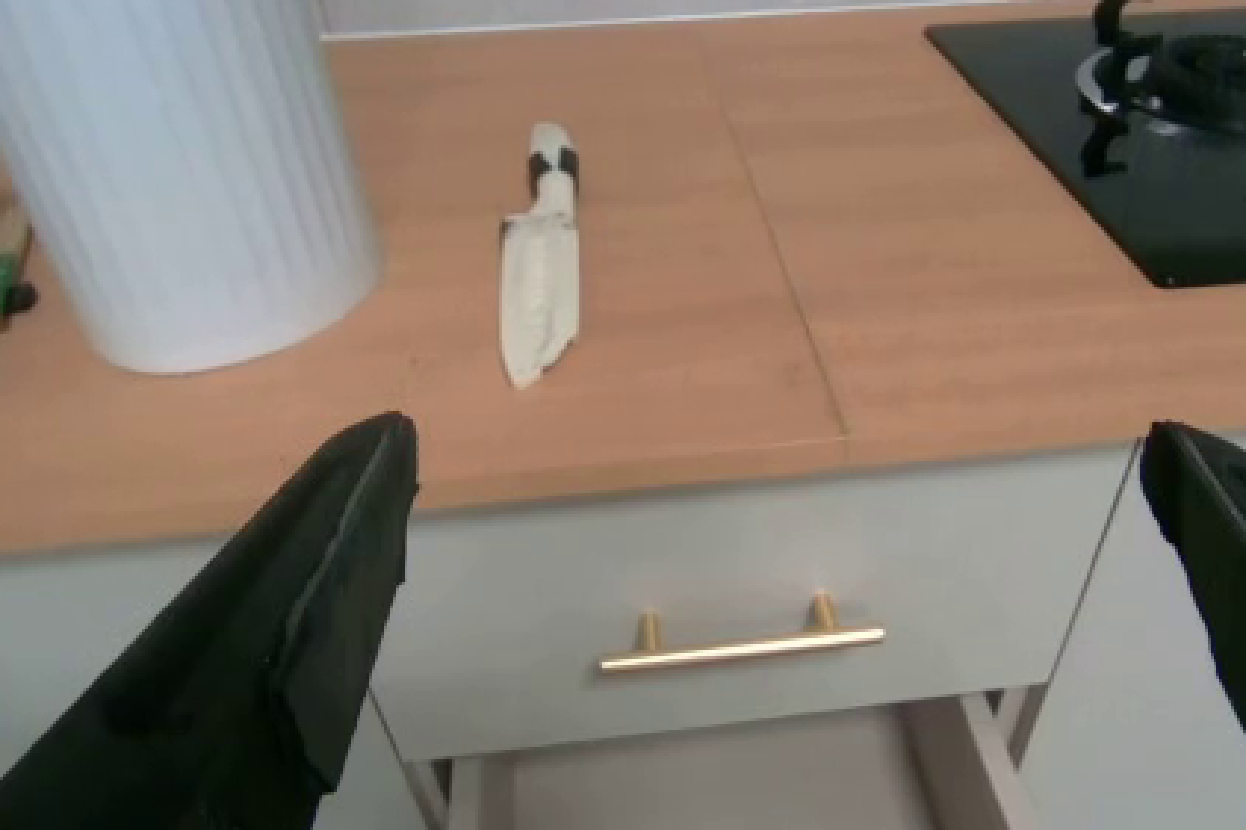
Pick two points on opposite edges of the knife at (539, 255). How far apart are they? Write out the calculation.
Actual size ~ 3.6 cm
Edges: (500, 255), (580, 255)
Size in pixels = 580 - 500 = 80 px
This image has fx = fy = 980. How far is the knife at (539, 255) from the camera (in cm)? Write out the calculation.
Distance from the camera = focal length * actual size / size in pixels = 980 * 3.6 / 80 = 44.1 cm
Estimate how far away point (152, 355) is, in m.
0.393
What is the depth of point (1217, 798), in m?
0.623
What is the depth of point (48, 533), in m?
0.340
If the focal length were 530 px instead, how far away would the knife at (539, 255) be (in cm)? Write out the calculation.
Distance from the camera = focal length * actual size / size in pixels = 530 * 3.6 / 80 = 23.9 cm
